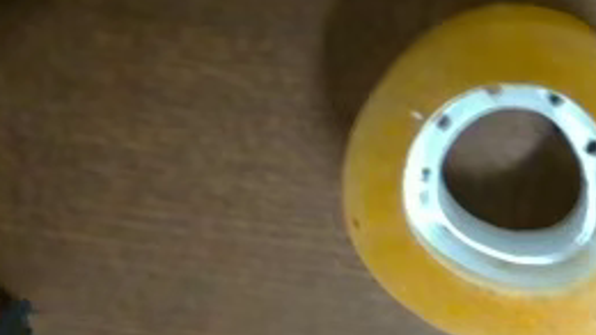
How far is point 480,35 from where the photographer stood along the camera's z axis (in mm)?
111

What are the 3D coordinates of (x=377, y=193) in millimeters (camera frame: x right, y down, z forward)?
(13, 4, 124)

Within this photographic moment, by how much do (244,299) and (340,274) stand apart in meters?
0.021

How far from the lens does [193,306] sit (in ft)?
0.532

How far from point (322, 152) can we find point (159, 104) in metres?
0.034

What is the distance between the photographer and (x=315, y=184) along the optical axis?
14.6cm

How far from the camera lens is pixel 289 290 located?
15.5 centimetres

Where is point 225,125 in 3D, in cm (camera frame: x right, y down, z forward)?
(-1.4, -0.9, 14.7)

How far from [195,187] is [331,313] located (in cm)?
3.7

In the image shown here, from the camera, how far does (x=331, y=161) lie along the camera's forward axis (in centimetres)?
14.4

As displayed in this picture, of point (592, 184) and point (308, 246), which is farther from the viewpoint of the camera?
point (308, 246)

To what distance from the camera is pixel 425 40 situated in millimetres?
117

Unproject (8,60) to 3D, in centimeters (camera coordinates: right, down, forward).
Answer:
(-5.9, -2.2, 15.5)

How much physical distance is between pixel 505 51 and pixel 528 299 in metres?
0.042

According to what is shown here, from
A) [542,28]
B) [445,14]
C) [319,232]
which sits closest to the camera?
[542,28]

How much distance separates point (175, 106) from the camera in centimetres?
14.9

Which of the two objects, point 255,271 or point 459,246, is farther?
point 255,271

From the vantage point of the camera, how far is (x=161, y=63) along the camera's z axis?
0.146 metres

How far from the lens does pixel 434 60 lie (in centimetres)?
11.4

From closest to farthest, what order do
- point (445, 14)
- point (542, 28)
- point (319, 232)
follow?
1. point (542, 28)
2. point (445, 14)
3. point (319, 232)

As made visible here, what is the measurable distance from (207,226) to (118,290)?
2.6 cm
